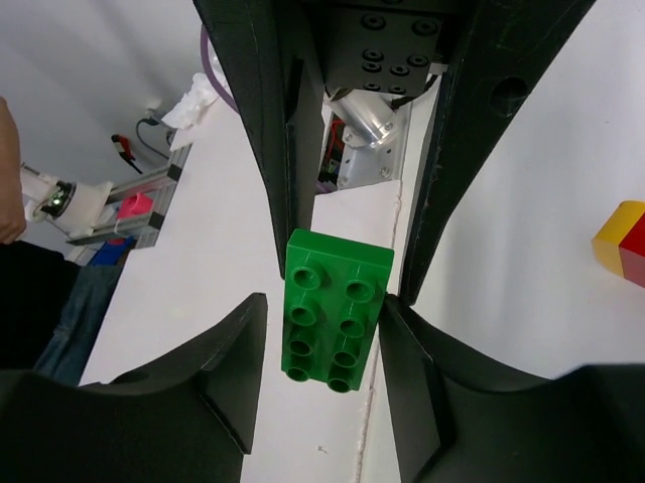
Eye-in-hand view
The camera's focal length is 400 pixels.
Query: Suppose a sound pulse were emitted from the camera. Which would it hit later, the yellow brick @ (628, 213) or the green brick @ (337, 277)?
Options: the green brick | the yellow brick
Result: the yellow brick
Query: Which direction, left or right, is a sideways-moving arm going if it passes over the green brick @ (337, 277) before the yellow brick @ (628, 213)?
Options: right | left
Result: right
Query: Someone ordered these by distance from the lens, farthest first: the green brick @ (337, 277), then the yellow brick @ (628, 213). Is that correct or wrong?
Options: correct | wrong
Result: wrong
Query: In a mirror-image copy of this picture, where would the yellow brick @ (628, 213) be relative to the green brick @ (337, 277): left or right?
Options: right | left
Result: left
